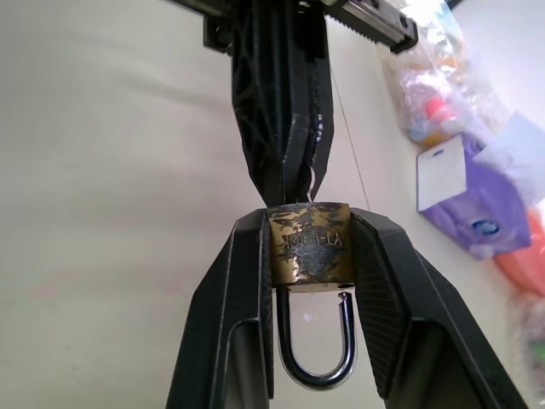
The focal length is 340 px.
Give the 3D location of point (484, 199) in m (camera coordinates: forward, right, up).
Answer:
(0.318, 0.207, 0.005)

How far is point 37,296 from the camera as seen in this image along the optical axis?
0.141 m

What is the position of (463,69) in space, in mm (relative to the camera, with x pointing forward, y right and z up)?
(450, 264, 183)

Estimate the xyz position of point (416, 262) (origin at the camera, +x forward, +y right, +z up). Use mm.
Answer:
(67, 30, -12)

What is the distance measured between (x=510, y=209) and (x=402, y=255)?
13.16 inches

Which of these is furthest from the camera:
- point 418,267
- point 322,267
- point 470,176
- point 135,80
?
point 470,176

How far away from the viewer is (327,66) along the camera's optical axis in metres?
0.119

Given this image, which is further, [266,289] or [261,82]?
[261,82]

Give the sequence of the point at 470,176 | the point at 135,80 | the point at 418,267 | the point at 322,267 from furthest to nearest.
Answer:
the point at 470,176, the point at 135,80, the point at 322,267, the point at 418,267

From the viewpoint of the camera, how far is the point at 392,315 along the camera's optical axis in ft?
0.203

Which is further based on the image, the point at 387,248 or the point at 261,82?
the point at 261,82

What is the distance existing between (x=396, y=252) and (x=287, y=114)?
0.176ft

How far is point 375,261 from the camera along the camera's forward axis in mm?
72

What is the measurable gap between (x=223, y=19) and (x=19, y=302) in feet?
0.457

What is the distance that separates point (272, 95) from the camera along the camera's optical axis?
102mm

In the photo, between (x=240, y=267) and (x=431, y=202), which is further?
(x=431, y=202)

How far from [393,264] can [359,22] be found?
102 millimetres

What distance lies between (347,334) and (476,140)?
333mm

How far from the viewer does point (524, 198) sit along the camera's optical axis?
1.121ft

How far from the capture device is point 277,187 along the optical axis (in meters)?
0.105

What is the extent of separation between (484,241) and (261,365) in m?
0.368

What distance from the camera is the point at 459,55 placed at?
1.522 feet

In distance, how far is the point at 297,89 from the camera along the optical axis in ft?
0.344
